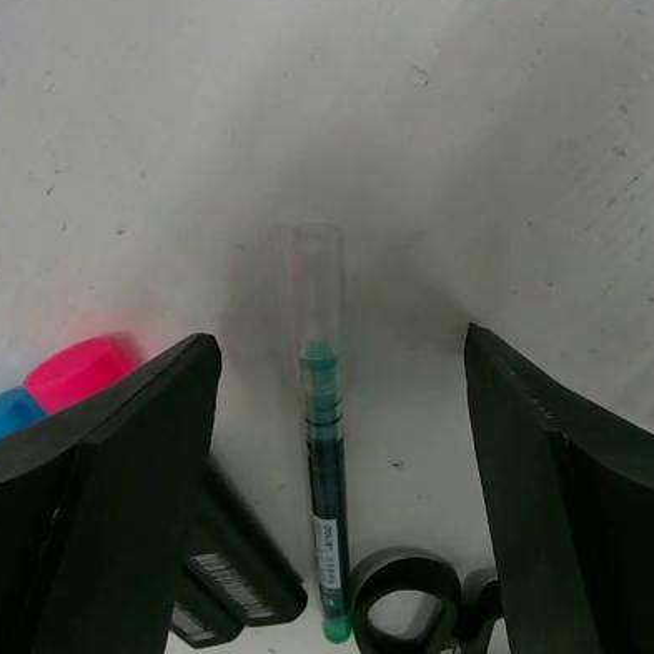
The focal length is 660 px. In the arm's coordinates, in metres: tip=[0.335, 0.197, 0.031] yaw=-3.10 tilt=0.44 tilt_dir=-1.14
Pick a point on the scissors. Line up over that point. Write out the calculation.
Scissors: at (458, 628)
Spot straight below the gripper: (345, 332)
Offset right in the image ≈ 0.032 m
Offset up in the image ≈ -0.107 m
Image right, in the arm's axes = (cos(yaw), sin(yaw)) = (cos(-3.10), sin(-3.10)) = (-0.999, -0.042)
Image up, in the arm's axes = (-sin(yaw), cos(yaw)) = (0.042, -0.999)
Move = offset right · image right + offset up · image up = 0.032 · (-0.999, -0.042) + (-0.107) · (0.042, -0.999) = (-0.036, 0.106) m
Goal = tip + move = (0.335, 0.197) + (-0.036, 0.106) = (0.299, 0.303) m
Length of the move = √((-0.036)² + 0.106²) = 0.112 m
Lined up to begin with (within 0.02 m)? 0.112 ≥ 0.02, so no
